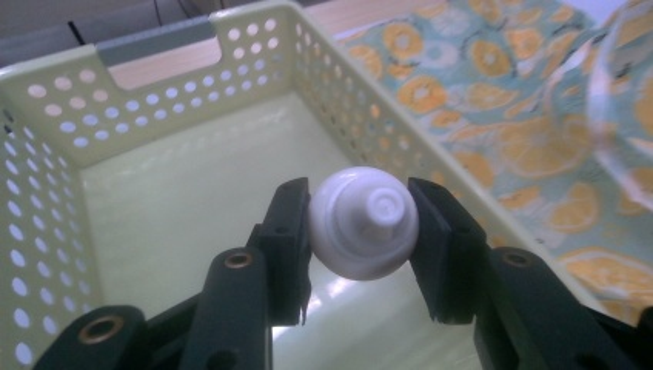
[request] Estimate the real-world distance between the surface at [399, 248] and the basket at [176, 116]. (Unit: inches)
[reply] 9.8 inches
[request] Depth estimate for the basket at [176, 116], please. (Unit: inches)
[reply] 10.9 inches
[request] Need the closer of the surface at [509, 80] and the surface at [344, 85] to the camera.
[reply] The surface at [344, 85]
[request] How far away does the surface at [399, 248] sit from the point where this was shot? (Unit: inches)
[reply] 3.4 inches
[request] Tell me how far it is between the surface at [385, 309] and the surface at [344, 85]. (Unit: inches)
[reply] 6.0 inches
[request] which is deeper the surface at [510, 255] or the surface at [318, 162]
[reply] The surface at [318, 162]
